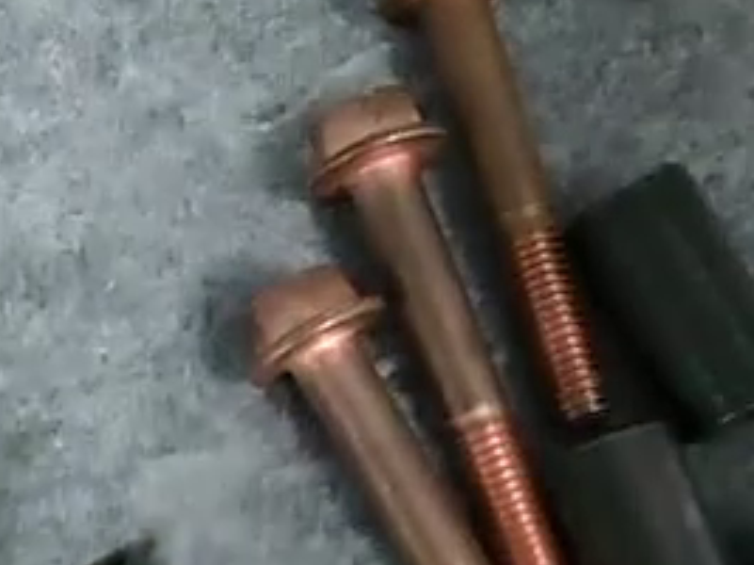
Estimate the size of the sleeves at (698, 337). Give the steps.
Actual size ≈ 3.3 cm
Opposite edges: (613, 194), (748, 419)
Apparent size = √((748 - 613)² + (419 - 194)²) = 262 px
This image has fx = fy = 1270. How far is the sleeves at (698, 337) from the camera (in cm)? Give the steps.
Distance from the camera = focal length · actual size / apparent size = 1270 · 3.3 / 262 = 16.0 cm
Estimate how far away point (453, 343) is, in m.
0.163
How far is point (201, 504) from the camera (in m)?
0.166
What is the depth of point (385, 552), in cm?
16.4
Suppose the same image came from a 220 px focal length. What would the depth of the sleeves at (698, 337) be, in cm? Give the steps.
Distance from the camera = focal length · actual size / apparent size = 220 · 3.3 / 262 = 2.8 cm
